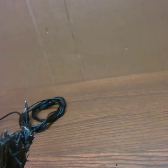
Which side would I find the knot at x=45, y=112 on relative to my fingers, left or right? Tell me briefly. Left for the knot at x=45, y=112.
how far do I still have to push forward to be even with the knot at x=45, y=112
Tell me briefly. 32.4 cm or so.
